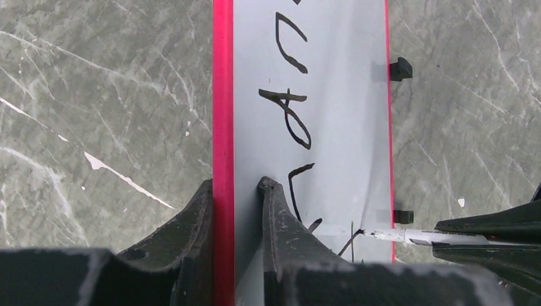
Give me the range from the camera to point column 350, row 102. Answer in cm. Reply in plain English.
From the viewpoint of this photo, point column 350, row 102 is 24.6 cm away.

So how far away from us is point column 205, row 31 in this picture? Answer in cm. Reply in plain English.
From the viewpoint of this photo, point column 205, row 31 is 35.6 cm away.

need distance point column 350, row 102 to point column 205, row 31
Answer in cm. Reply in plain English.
The real-world distance between point column 350, row 102 and point column 205, row 31 is approximately 18.6 cm.

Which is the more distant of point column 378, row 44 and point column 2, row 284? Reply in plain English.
Checking point column 378, row 44 against point column 2, row 284, the farther from the camera turns out to be point column 378, row 44.

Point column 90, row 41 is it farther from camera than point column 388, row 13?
no

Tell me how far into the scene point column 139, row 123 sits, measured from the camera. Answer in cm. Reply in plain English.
In this image, the depth of point column 139, row 123 is roughly 34.1 cm.

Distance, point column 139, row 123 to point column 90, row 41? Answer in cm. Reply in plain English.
The distance from point column 139, row 123 to point column 90, row 41 is 9.3 cm.

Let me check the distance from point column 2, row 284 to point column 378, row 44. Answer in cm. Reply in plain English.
The segment joining point column 2, row 284 and point column 378, row 44 has a length of 34.2 cm.

